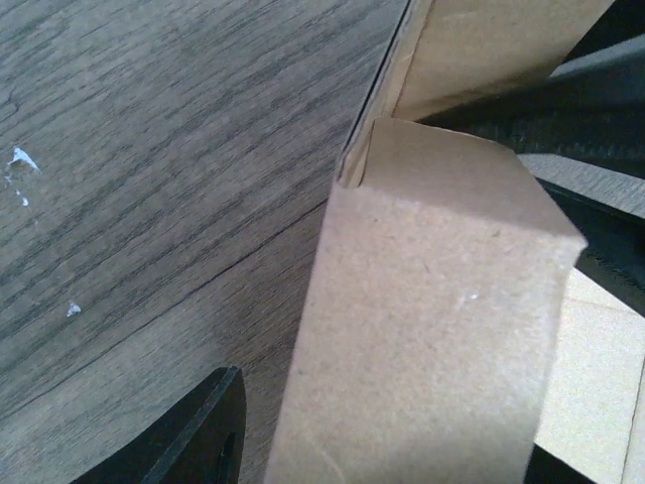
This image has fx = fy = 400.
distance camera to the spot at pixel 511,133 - 0.078 m
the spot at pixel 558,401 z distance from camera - 0.188 m
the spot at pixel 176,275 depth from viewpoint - 0.166 m
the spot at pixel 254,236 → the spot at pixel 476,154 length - 0.119 m
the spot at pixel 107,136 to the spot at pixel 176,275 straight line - 0.064 m
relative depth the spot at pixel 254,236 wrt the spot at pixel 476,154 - 0.105 m
